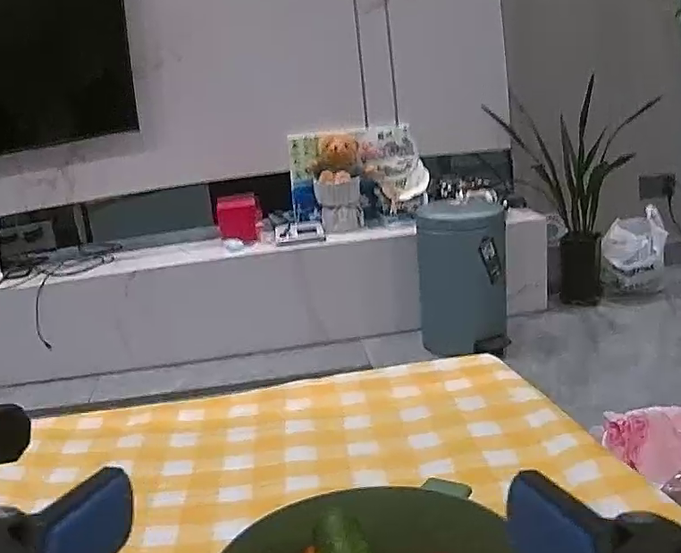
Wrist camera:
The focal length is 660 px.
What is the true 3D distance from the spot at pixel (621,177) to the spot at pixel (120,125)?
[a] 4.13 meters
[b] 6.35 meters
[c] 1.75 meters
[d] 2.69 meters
c
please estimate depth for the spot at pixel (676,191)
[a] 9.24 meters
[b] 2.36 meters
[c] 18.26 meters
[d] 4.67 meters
b
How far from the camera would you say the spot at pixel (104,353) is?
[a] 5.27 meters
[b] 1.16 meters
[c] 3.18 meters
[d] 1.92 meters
d
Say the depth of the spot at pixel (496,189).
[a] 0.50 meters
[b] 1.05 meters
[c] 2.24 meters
c
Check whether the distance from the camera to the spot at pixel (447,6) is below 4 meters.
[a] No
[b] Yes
b
